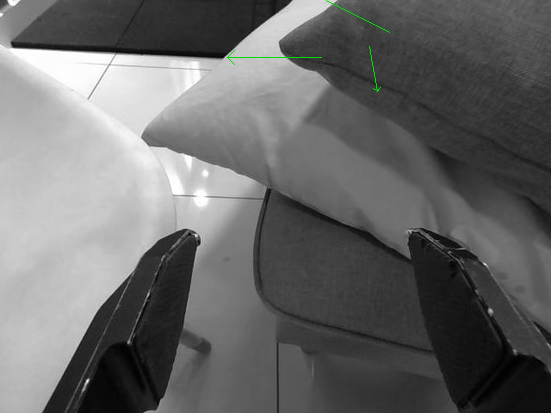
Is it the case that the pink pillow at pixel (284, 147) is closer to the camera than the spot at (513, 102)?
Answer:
No
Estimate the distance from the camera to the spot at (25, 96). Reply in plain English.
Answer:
From the lens, the spot at (25, 96) is about 14.1 inches away.
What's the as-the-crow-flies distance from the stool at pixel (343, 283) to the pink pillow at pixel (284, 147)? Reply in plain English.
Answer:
The real-world distance between the stool at pixel (343, 283) and the pink pillow at pixel (284, 147) is approximately 5.1 inches.
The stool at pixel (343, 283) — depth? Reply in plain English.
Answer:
The z-distance from the camera to the stool at pixel (343, 283) is 12.1 inches.
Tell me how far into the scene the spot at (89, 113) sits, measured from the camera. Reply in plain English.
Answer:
The spot at (89, 113) appears at a camera distance of 13.9 inches.
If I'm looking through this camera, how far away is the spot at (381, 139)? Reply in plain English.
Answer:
The distance from the camera to the spot at (381, 139) is 10.5 inches.
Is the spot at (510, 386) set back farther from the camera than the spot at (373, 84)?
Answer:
No
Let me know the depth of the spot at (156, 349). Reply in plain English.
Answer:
The spot at (156, 349) lies at roughly 3.0 inches from the camera.
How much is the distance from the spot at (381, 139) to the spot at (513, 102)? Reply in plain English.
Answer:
The segment joining the spot at (381, 139) and the spot at (513, 102) has a length of 3.9 inches.
